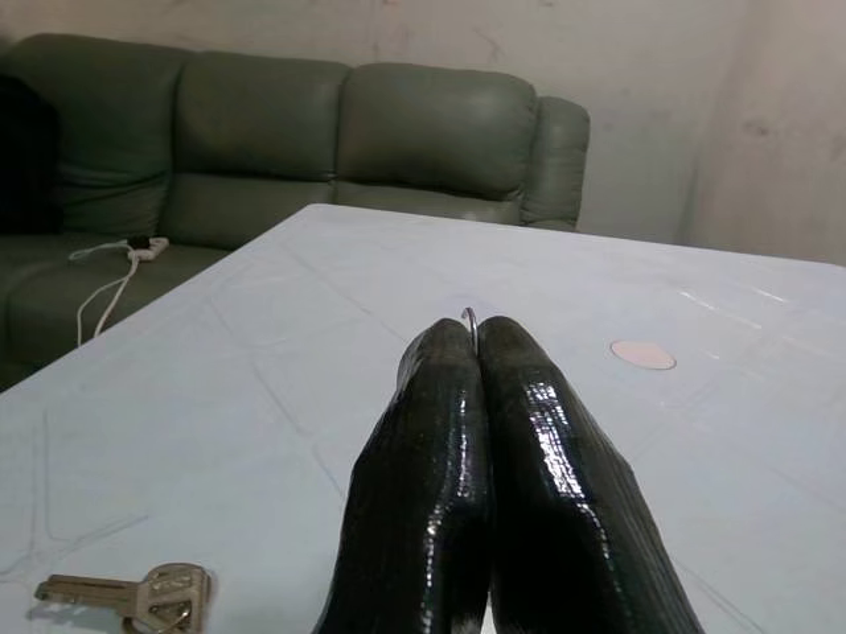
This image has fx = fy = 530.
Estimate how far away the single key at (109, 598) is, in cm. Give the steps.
Real size ≈ 5.6 cm
Endpoints: (36, 598), (210, 598)
Size in pixels = 210 − 36 = 174 px
Depth = focal length × real size ÷ size in pixels = 530 × 5.6 ÷ 174 = 17.1 cm
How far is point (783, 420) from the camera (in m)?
0.33
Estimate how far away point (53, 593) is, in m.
0.17
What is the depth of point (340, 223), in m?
0.72
